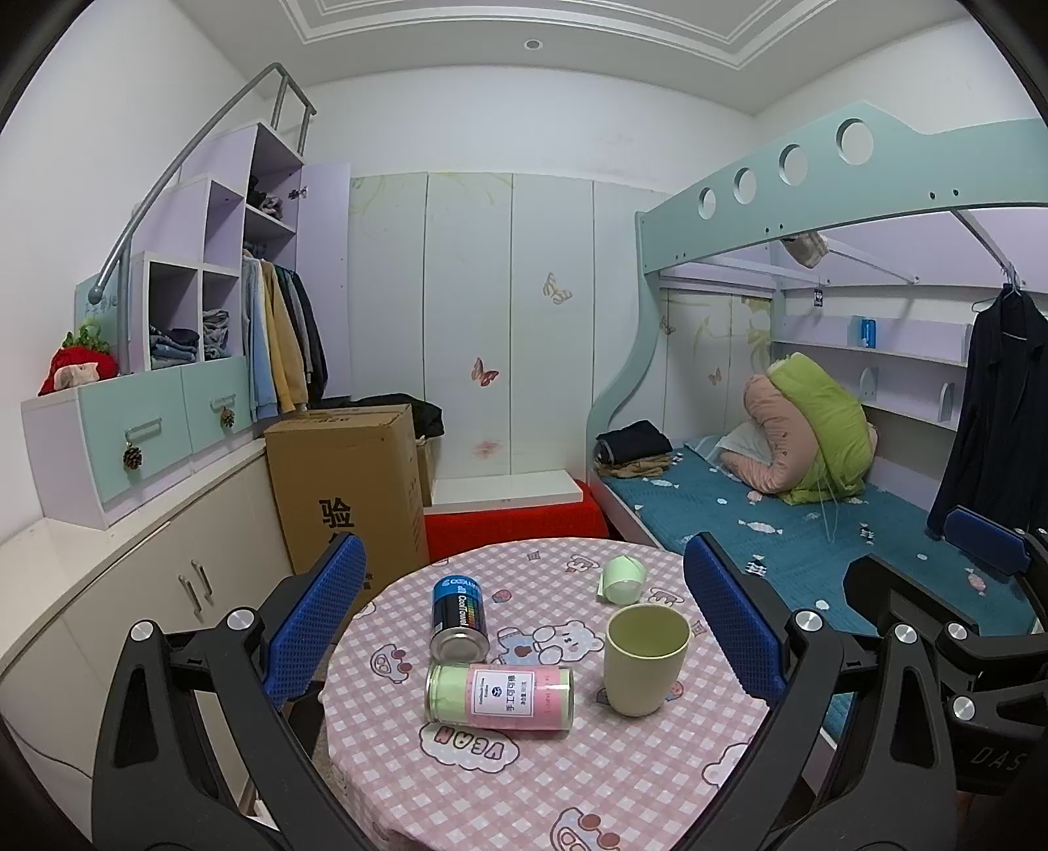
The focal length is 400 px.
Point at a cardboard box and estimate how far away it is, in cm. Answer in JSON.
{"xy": [427, 470], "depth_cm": 156.5}
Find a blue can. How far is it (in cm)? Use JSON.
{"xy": [456, 639], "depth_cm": 38.0}
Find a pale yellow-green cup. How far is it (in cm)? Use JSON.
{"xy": [663, 630], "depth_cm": 33.8}
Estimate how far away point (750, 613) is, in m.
0.072
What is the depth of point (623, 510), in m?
1.512
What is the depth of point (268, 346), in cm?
115.9
